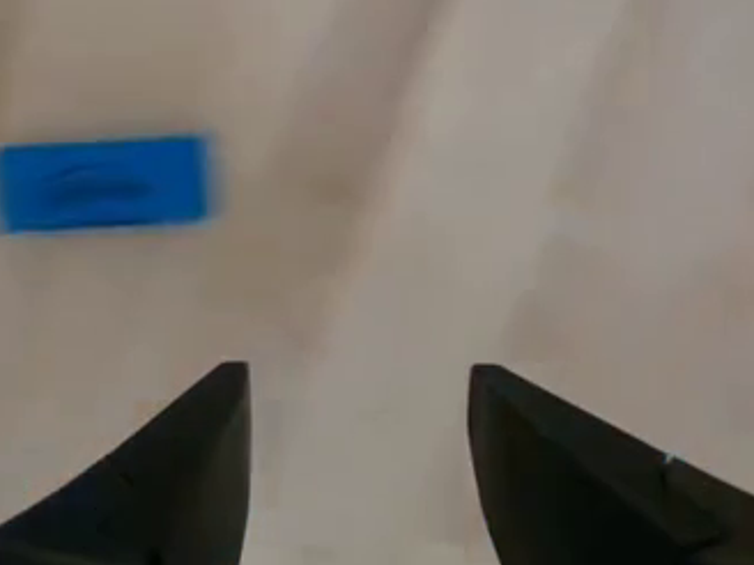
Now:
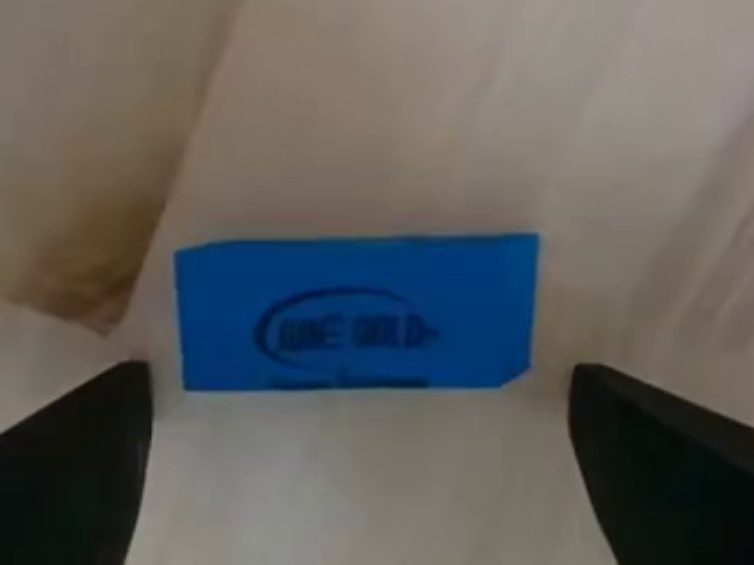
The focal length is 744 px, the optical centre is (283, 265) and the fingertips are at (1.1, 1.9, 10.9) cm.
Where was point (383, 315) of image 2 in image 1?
[118, 181]
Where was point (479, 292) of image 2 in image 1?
[171, 168]
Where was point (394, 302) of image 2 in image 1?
[123, 173]
